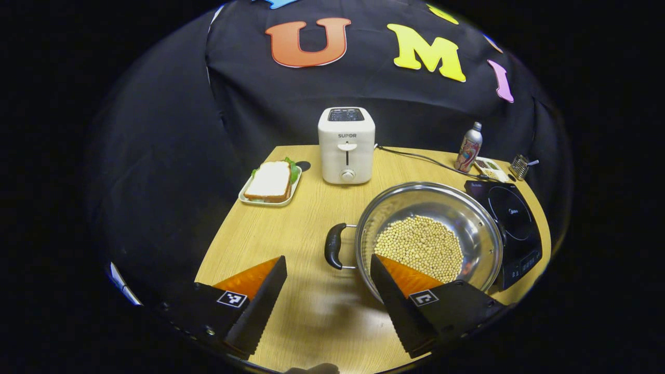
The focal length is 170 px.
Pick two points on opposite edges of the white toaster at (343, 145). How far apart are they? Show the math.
Physical size ≈ 11.1 cm
Endpoints: (319, 145), (373, 145)
Size in pixels = 373 − 319 = 54 px
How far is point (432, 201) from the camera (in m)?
0.290
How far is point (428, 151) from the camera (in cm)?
52.7
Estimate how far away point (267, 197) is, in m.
0.334
